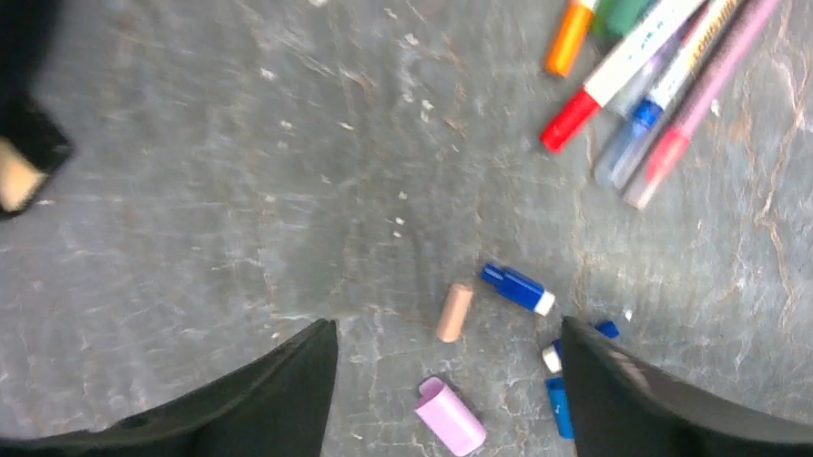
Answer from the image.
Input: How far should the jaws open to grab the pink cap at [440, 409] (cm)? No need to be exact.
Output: 2 cm.
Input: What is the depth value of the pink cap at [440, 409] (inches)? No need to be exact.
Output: 10 in.
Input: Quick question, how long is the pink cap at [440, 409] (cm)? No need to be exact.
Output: 5 cm.
